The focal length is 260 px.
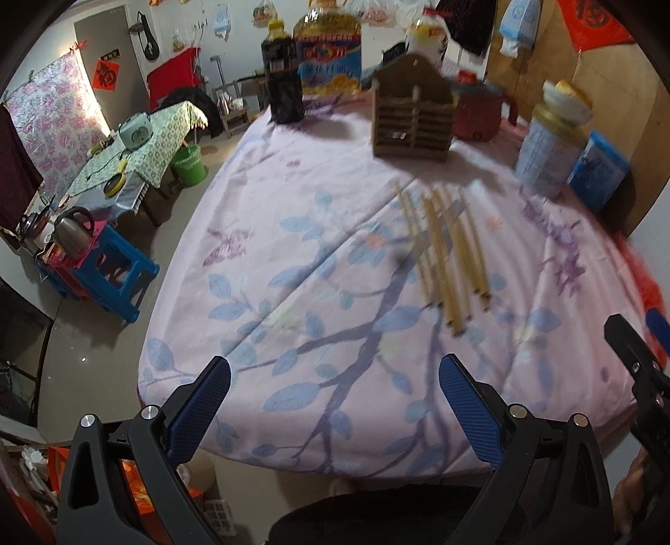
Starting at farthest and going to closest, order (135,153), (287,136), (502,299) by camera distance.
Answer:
1. (135,153)
2. (287,136)
3. (502,299)

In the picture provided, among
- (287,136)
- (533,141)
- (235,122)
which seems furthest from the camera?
(235,122)

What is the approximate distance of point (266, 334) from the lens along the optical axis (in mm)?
261

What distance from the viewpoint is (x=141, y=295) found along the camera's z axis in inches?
45.61

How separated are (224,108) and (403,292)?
2.38m

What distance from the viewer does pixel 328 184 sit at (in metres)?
0.38

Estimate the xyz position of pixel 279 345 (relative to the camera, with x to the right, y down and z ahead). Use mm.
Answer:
(-59, 62, 255)

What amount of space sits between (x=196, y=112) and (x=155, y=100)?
3.188ft

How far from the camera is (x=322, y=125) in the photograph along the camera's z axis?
491 millimetres

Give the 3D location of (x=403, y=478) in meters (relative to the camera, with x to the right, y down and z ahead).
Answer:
(0.065, 0.189, 0.194)

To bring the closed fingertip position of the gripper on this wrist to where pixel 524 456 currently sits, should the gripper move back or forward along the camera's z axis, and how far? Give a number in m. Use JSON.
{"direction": "back", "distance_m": 0.085}

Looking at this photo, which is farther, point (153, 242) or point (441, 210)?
point (153, 242)

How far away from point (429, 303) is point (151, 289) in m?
1.46

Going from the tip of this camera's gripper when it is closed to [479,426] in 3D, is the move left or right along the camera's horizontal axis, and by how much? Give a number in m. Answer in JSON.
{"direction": "right", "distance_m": 0.051}

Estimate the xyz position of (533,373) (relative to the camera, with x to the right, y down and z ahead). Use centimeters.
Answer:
(22.5, 10.0, 21.8)

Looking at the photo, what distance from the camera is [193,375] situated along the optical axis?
0.23 m

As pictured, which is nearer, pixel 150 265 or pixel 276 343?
pixel 276 343

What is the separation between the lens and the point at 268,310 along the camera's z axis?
275 mm

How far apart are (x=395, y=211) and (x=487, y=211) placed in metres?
0.16

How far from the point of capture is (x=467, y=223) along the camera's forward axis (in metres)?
0.34

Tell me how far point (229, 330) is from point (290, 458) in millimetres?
150

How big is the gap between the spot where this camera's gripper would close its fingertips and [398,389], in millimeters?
131

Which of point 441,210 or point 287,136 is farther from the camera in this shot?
point 287,136

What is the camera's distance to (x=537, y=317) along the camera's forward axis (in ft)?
0.84

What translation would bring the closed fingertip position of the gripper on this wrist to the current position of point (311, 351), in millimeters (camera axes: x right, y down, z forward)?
(-25, 31, 121)

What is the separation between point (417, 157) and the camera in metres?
0.42

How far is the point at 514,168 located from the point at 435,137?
222 mm
